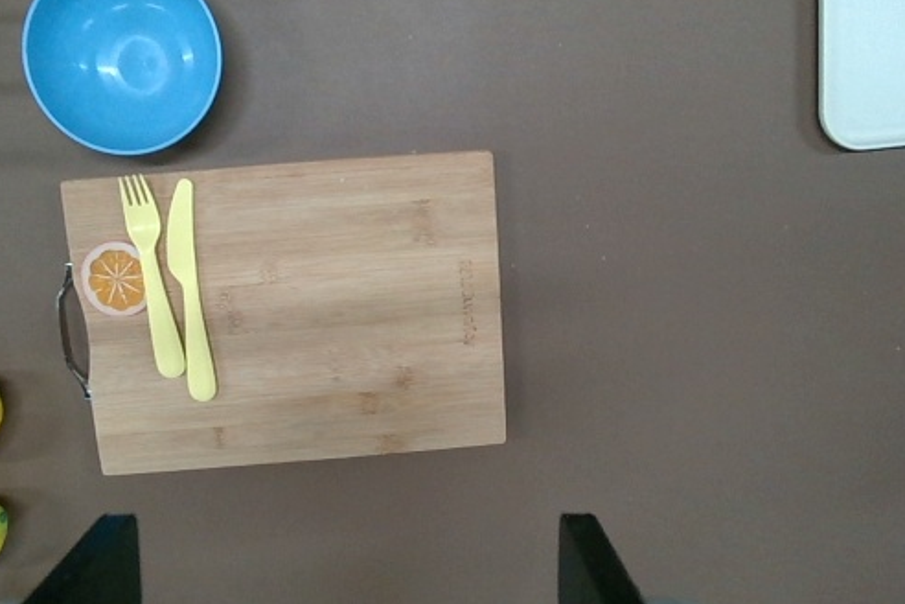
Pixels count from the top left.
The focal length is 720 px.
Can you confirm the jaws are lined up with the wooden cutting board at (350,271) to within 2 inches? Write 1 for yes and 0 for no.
1
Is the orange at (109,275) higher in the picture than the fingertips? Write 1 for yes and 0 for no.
1
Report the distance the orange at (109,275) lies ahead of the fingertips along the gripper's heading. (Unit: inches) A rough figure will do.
Around 15 inches
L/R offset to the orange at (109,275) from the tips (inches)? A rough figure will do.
Left by 8 inches
